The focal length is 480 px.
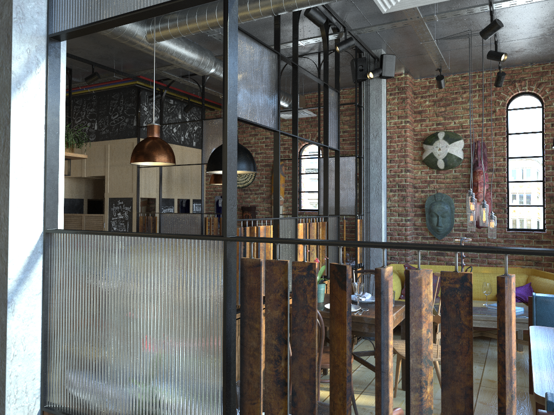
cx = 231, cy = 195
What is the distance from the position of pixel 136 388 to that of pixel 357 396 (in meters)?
2.91

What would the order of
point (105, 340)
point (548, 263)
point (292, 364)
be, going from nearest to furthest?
point (292, 364) < point (105, 340) < point (548, 263)

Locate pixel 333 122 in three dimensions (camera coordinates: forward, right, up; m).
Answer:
(4.71, 1.00, 0.72)

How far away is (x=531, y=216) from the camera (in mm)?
6037

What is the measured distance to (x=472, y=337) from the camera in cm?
95

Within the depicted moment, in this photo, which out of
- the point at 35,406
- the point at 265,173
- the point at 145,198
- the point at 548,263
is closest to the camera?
the point at 35,406

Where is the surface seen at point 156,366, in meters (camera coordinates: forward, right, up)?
(1.36, -0.22, -0.49)

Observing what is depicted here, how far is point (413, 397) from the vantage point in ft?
3.26

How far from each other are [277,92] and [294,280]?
2.67m

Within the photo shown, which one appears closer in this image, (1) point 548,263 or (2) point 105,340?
(2) point 105,340

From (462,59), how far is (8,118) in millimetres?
5716

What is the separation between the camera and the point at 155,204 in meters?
7.33

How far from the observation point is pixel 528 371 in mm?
4400

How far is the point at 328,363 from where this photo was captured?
10.5 ft

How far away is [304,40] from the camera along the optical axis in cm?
478

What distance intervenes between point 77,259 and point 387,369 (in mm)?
996

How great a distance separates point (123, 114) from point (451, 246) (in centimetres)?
668

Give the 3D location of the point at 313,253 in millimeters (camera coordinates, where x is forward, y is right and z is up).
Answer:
(4223, 726, -514)

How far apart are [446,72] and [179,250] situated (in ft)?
20.2

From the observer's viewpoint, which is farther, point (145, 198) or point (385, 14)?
point (145, 198)

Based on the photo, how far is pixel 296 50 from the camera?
393 centimetres

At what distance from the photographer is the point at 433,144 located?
21.1 feet

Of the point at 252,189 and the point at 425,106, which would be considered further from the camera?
the point at 252,189
